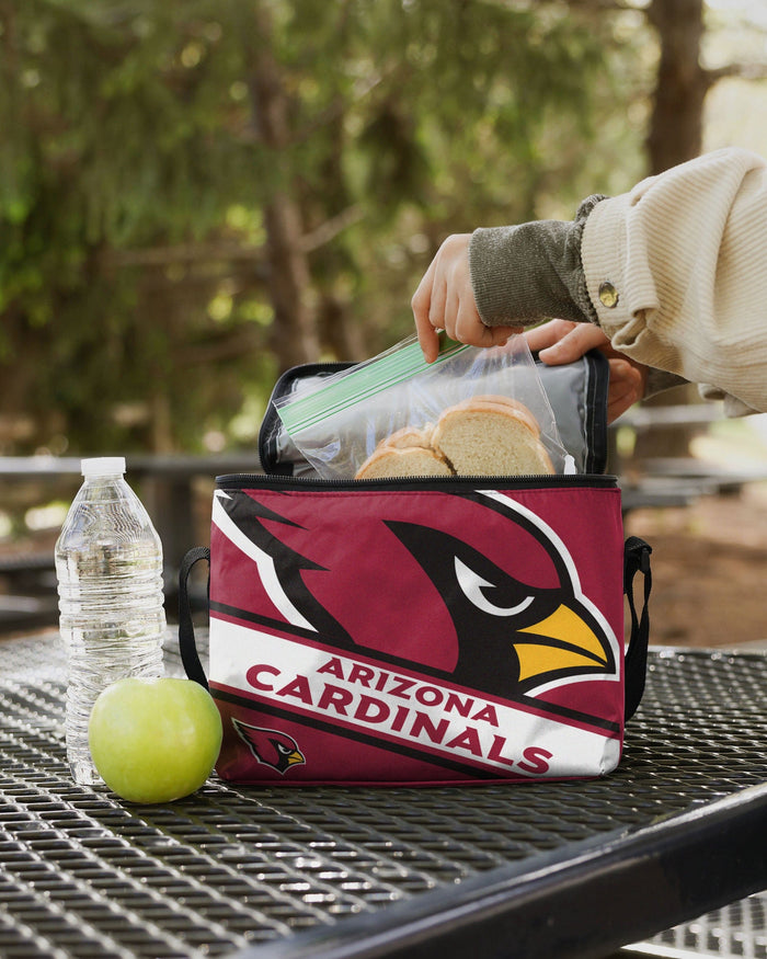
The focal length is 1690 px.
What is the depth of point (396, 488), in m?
0.97
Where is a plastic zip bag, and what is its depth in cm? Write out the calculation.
Position in the image: (411, 401)
Endpoints: (282, 421), (538, 379)
Apparent size = √((538 - 282)² + (421 - 379)²) = 259 px
True size ≈ 16.4 cm
Distance = focal length × true size / apparent size = 1690 × 16.4 / 259 = 107.0 cm
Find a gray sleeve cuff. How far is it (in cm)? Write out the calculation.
Position in the image: (531, 272)
Endpoints: (473, 289), (580, 257)
Apparent size = √((580 - 473)² + (289 - 257)²) = 112 px
True size ≈ 6.8 cm
Distance = focal length × true size / apparent size = 1690 × 6.8 / 112 = 102.6 cm
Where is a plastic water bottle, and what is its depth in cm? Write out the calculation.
Position in the image: (106, 597)
Endpoints: (93, 784), (115, 457)
Apparent size = √((115 - 93)² + (784 - 457)²) = 328 px
True size ≈ 22.1 cm
Distance = focal length × true size / apparent size = 1690 × 22.1 / 328 = 113.9 cm
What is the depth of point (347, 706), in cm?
97.2
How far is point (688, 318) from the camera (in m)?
0.99
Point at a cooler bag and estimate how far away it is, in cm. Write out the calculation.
Position in the image: (420, 624)
Endpoints: (180, 634), (647, 611)
Apparent size = √((647 - 180)² + (634 - 611)²) = 468 px
True size ≈ 26.7 cm
Distance = focal length × true size / apparent size = 1690 × 26.7 / 468 = 96.4 cm
